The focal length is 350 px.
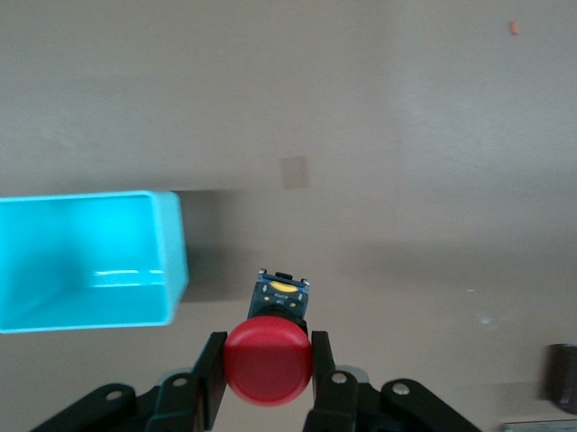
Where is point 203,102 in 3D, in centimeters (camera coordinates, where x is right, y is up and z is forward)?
(-7.9, 10.5, 31.1)

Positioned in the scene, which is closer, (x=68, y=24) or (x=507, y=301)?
(x=68, y=24)

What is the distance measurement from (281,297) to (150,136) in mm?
225

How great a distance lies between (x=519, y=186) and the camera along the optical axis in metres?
0.327

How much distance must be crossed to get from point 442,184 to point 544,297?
0.521 feet

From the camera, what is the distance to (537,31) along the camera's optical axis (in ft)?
0.988

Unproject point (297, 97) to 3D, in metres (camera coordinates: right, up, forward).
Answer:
(0.006, 0.109, 0.311)

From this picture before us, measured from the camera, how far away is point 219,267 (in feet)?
1.114

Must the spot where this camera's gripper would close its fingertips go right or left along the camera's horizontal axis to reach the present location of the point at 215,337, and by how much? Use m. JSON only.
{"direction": "left", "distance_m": 0.023}

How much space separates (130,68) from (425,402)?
0.331m

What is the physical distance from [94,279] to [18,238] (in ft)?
0.242

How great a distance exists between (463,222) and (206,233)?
0.246m

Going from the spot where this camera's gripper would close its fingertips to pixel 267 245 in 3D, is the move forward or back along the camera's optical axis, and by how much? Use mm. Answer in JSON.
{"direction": "forward", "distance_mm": 172}

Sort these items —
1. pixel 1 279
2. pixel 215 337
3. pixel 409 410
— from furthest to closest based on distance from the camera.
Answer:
pixel 1 279 → pixel 215 337 → pixel 409 410

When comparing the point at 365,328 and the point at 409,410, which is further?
the point at 365,328

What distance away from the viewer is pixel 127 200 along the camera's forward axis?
1.070 ft

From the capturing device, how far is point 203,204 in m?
0.328

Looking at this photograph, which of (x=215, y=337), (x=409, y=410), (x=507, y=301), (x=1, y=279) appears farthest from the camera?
(x=507, y=301)

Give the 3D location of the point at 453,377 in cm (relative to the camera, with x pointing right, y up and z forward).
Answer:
(17.0, -16.5, 36.2)

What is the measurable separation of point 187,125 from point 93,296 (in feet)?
0.597

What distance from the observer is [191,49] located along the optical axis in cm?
30.3

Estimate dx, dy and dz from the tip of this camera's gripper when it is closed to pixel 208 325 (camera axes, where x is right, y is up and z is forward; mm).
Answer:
(-73, -44, 186)

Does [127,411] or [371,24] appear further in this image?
[371,24]

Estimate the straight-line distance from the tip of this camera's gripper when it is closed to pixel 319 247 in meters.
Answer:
0.180

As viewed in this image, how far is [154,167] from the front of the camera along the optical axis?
321 millimetres

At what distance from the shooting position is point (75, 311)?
0.297 metres

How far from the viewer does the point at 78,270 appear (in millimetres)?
338
